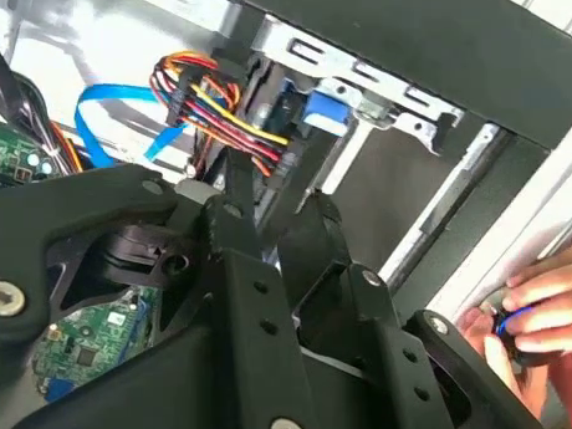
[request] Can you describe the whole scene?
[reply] A black gripper with jointed fingers fills the lower part of the view, over the inside of an opened computer case. Bundled wires, a flat blue cable, green circuit boards and metal brackets can be seen inside the case. At the right edge, a person's hands hold a small dark object with a blue glow.
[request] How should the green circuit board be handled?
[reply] Turn off the power, discharge any static, and hold the board by its edges without touching the components.
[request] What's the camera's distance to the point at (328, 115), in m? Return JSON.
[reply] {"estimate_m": 0.194}
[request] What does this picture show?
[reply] It shows a black robotic gripper reaching into an open computer case with colorful cables and circuit boards, while a person's hands are visible at the right.
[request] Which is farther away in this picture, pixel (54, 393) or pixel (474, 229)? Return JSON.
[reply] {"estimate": "pixel (54, 393)"}
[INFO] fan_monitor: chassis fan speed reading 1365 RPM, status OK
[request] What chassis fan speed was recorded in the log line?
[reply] The log recorded a chassis fan speed of 1365 RPM.
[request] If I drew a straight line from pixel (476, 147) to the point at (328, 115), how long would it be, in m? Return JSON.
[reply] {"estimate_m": 0.059}
